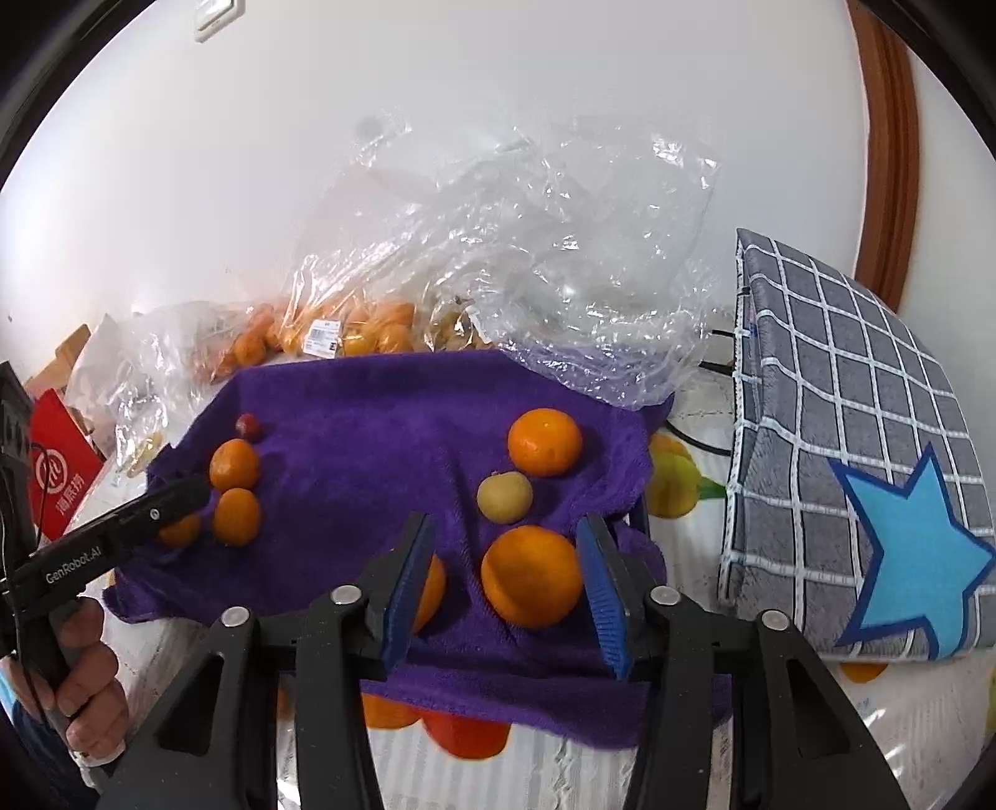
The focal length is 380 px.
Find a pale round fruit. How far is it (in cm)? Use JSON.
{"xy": [503, 496], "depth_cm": 18.3}
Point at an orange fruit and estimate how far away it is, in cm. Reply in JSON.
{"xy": [530, 572], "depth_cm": 13.6}
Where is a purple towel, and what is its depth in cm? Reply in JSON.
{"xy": [365, 442], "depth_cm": 25.4}
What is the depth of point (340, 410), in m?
0.281
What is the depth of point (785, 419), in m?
0.179
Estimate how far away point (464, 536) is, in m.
0.186
